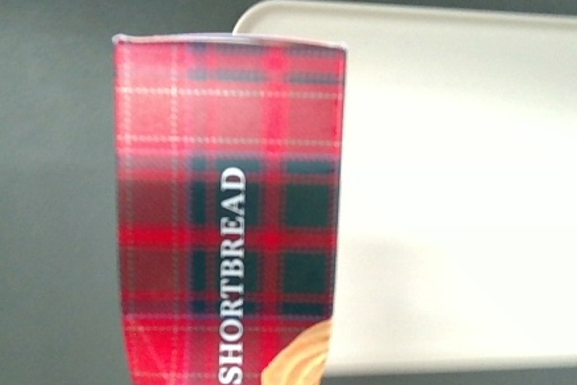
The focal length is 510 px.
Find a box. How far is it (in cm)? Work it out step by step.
Location: (229, 293)
Endpoints: (121, 303), (332, 300)
Apparent size = sqrt((332 - 121)^2 + (303 - 300)^2) = 211 px
Physical size: about 4.0 cm
Depth = focal length * physical size / apparent size = 510 * 4.0 / 211 = 9.7 cm
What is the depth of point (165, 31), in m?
0.345
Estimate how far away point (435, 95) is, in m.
0.374
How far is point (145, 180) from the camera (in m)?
0.090
